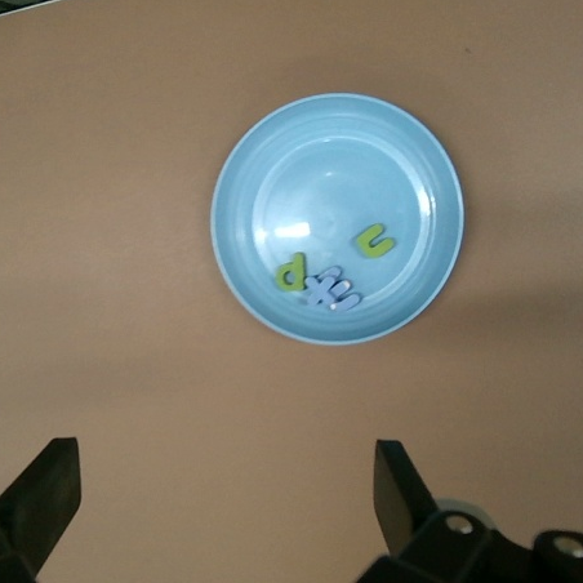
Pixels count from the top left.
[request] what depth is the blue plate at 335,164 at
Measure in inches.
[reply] about 16.3 inches
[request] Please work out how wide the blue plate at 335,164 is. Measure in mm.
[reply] about 198 millimetres
